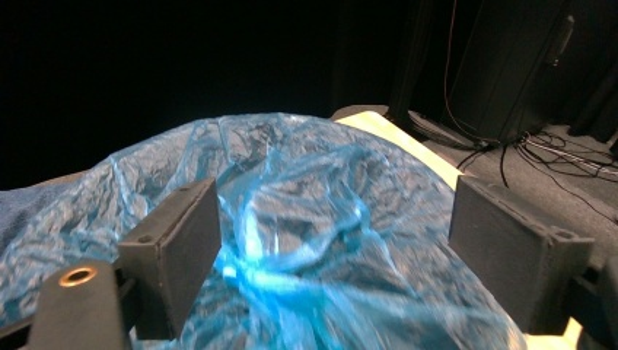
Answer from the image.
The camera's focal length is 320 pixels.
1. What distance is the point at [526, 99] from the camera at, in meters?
1.525 m
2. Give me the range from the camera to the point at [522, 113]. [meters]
1.594 m
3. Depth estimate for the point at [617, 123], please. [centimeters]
176.3 cm
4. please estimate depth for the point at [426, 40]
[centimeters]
156.1 cm
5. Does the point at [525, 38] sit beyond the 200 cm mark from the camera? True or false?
False
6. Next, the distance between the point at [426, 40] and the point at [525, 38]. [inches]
16.4 in
